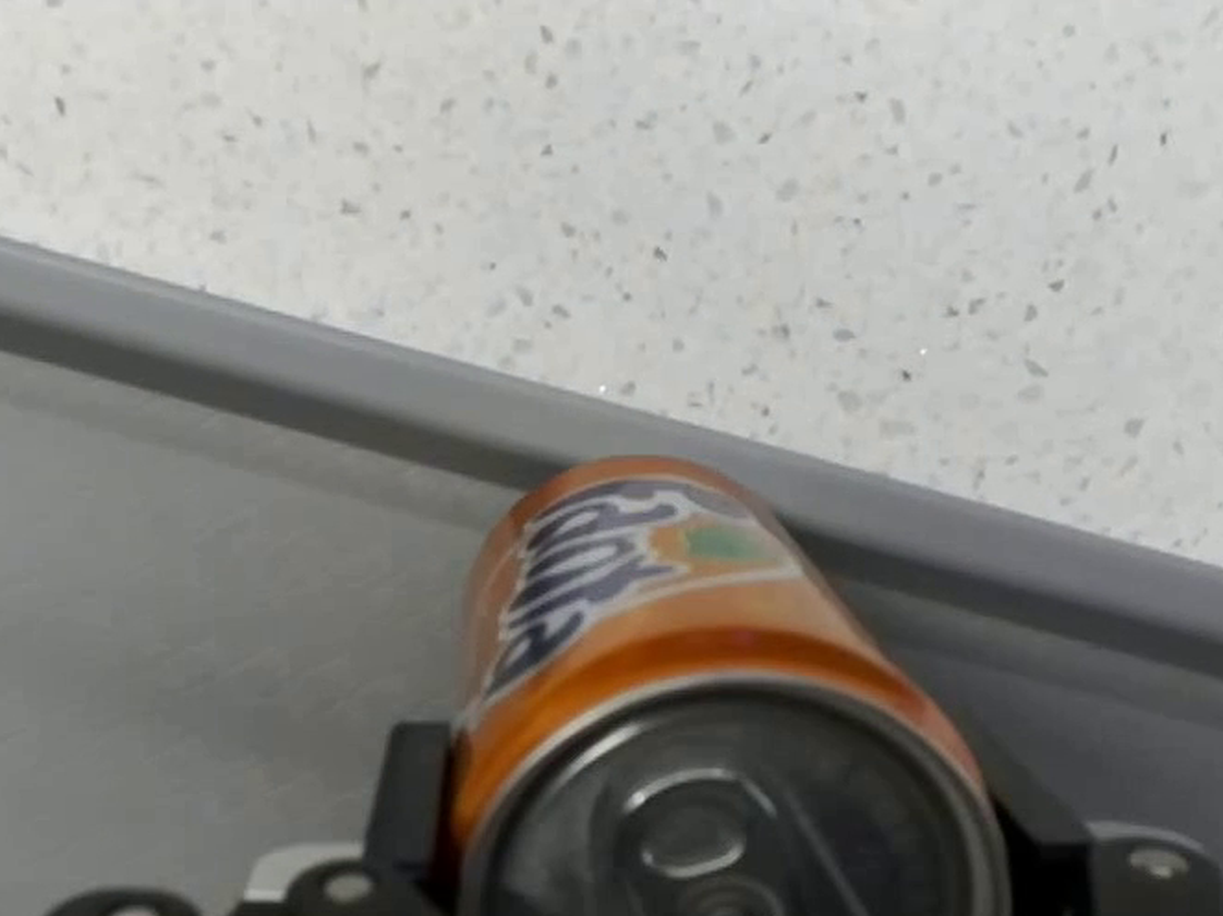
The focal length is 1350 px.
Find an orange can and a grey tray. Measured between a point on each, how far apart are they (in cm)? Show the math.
Orange can: at (721, 820), depth ~ 13.9 cm
Grey tray: at (6, 525), depth ~ 24.7 cm
Gap in the image plane ~ 11.5 cm
Depth gap = 24.7 - 13.9 = 10.8 cm
Straight-line distance = sqrt(gap in the image plane**2 + depth gap**2) = sqrt(11.5**2 + 10.8**2) = 15.8 cm
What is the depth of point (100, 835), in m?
0.265
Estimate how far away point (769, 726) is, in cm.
13.6
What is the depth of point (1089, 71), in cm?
21.6
